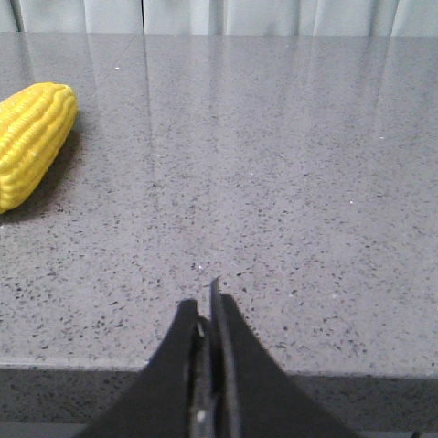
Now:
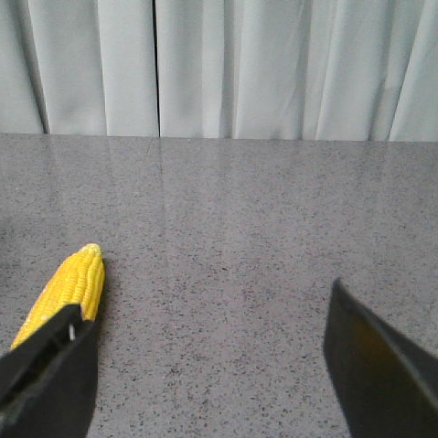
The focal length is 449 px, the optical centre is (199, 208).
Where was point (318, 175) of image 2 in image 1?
[317, 56]
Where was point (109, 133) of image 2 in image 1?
[88, 30]
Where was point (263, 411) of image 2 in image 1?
[260, 212]
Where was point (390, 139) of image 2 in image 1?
[393, 33]
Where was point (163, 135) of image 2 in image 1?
[147, 33]
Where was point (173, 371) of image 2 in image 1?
[155, 186]
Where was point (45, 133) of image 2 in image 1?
[19, 31]
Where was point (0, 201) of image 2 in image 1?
out of view
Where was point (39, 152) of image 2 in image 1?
[11, 42]
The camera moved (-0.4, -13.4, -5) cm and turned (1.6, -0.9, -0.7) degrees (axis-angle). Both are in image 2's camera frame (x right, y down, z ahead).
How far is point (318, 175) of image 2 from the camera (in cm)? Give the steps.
Match in image 1: (317, 56)
Lens distortion: small
Without the rotation = (317, 56) rotated by (-1.6, 0.9, 0.7) degrees = (325, 71)
Shift in y = 71 - 175 = -104 px
Pixels from centre = 71 - 208 = -137 px
Depth = (focal length * move down - pixels from centre * move ahead) / shift = (449 * (-13.4) - (-137) * (-5)) / (-104) = (-6016.6 - 685) / (-104) = -6701.6 / (-104) = 64.4 cm
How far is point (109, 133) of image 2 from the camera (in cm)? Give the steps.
Match in image 1: (88, 30)
Lens distortion: small
Without the rotation = (88, 30) rotated by (-1.6, 0.9, 0.7) degrees = (99, 44)
Shift in y = 44 - 133 = -89 px
Pixels from centre = 44 - 208 = -164 px
Depth = (focal length * move down - pixels from centre * move ahead) / shift = (449 * (-13.4) - (-164) * (-5)) / (-89) = (-6016.6 - 820) / (-89) = -6836.6 / (-89) = 76.8 cm
